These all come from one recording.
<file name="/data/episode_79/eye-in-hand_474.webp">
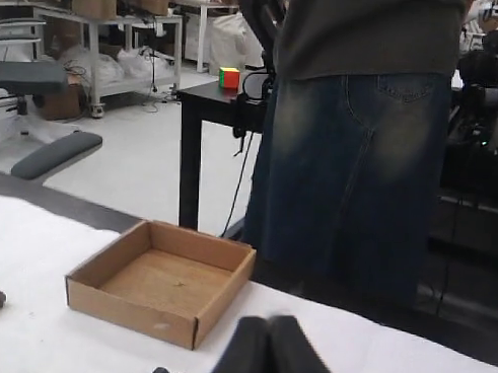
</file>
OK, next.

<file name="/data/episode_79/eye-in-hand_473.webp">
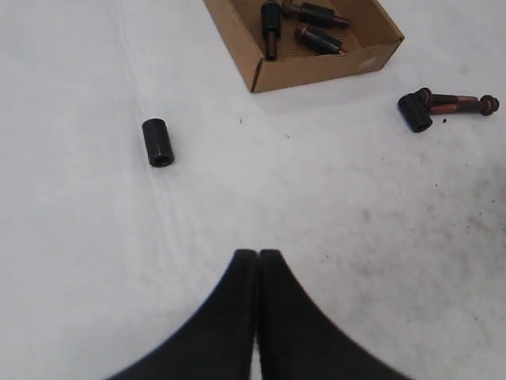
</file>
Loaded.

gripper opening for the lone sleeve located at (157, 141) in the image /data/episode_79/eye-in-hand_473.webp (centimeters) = 1.7
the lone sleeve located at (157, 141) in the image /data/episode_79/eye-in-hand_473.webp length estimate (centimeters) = 3.6
